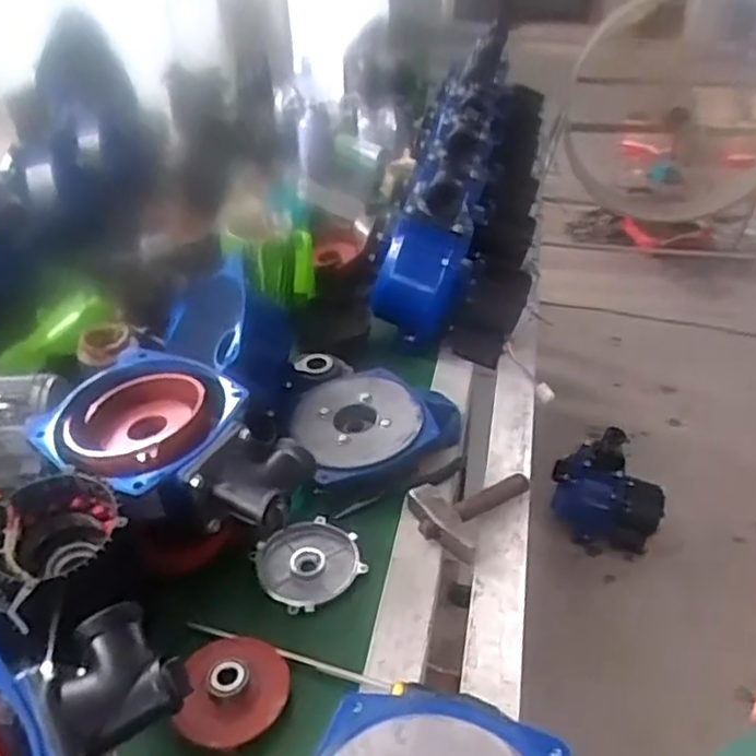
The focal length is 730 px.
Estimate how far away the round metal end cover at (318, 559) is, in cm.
88.4
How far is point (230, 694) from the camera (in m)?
0.716
